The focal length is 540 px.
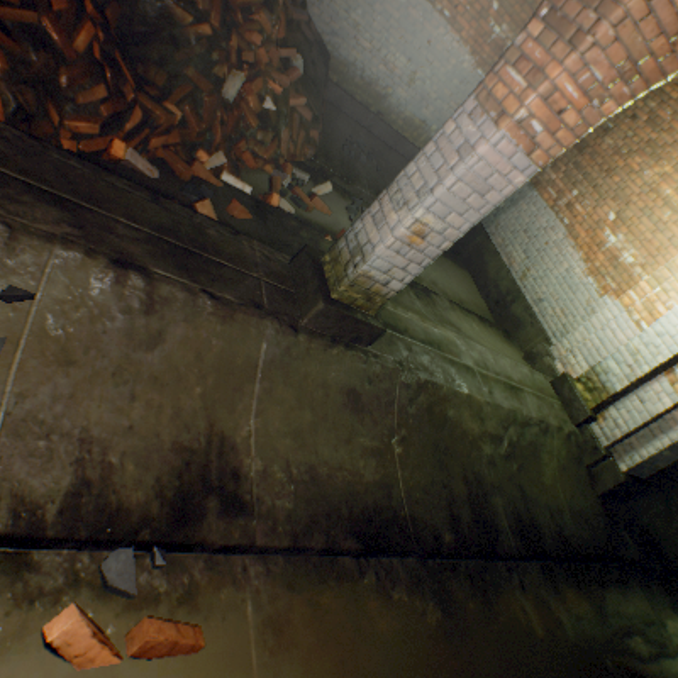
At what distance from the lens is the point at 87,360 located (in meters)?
2.83

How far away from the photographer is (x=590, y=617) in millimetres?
4859

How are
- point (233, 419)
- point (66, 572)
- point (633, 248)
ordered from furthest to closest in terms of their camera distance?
point (633, 248) → point (233, 419) → point (66, 572)

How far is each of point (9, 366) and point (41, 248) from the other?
59 cm

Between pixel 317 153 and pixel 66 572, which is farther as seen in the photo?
pixel 317 153

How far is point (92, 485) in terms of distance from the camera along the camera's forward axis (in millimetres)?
2595

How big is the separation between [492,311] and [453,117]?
208 inches

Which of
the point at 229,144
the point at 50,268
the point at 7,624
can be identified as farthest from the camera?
the point at 229,144

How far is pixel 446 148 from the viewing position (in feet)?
10.8

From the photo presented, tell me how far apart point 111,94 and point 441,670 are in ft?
14.2

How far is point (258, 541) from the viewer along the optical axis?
2986mm

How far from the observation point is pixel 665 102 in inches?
275

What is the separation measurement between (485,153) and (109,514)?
2.69 m

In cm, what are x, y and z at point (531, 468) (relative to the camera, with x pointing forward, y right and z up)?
(534, 193, -127)

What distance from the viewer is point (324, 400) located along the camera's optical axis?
12.4 feet

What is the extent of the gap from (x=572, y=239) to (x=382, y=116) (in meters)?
3.48

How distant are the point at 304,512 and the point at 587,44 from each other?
301 centimetres

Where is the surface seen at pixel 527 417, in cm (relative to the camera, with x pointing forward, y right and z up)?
(547, 195, -79)

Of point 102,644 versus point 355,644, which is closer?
point 102,644

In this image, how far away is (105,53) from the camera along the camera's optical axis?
12.5 ft

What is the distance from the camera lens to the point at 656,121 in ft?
23.0

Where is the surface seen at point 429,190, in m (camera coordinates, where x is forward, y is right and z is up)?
(3.31, 0.58, 0.94)

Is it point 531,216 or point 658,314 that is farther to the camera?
point 531,216
